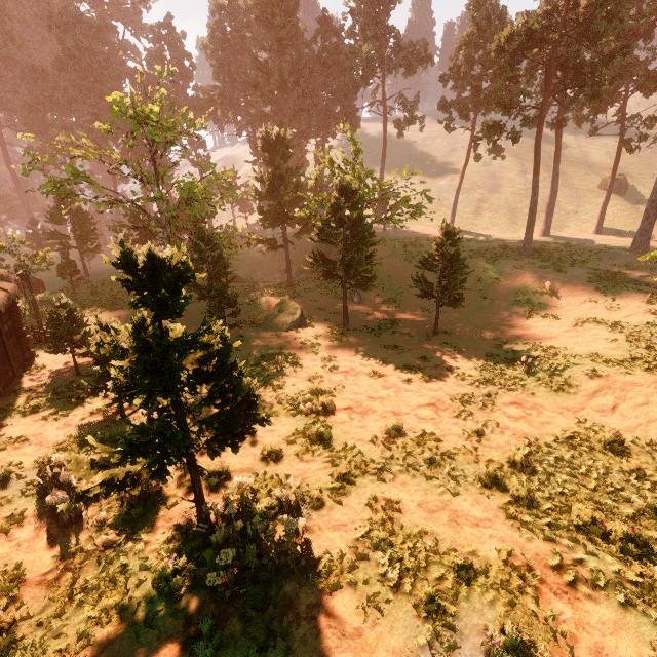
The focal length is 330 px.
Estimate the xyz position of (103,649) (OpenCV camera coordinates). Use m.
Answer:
(-3.61, 5.15, 5.27)

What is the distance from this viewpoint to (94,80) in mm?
42531

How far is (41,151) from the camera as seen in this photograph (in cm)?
4600

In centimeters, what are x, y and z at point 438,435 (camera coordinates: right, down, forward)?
(340, 331, 1012)

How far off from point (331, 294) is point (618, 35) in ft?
83.6

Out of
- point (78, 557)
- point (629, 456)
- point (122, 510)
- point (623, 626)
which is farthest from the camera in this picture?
point (629, 456)

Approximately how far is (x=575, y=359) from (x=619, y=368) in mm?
1453

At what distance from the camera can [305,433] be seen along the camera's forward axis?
10.5 metres

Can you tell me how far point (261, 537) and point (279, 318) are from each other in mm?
15112

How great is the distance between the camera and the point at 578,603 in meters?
5.66

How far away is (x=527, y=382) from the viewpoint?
43.6 ft

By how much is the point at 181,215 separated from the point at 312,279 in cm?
1805

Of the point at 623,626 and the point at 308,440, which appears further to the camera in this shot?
the point at 308,440

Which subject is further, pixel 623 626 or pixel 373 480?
pixel 373 480

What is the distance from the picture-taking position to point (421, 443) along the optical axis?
971 centimetres

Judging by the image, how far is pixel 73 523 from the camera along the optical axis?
295 inches

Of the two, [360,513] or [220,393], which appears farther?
[360,513]

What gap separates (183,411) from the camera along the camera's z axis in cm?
651

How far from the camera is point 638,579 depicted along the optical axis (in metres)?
5.92

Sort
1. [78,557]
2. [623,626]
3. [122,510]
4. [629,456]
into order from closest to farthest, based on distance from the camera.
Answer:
1. [623,626]
2. [78,557]
3. [122,510]
4. [629,456]

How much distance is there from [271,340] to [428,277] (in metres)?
15.2

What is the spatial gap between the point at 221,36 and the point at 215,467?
54.4 m

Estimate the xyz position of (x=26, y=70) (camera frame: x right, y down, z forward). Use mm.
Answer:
(-38883, -33206, 42250)
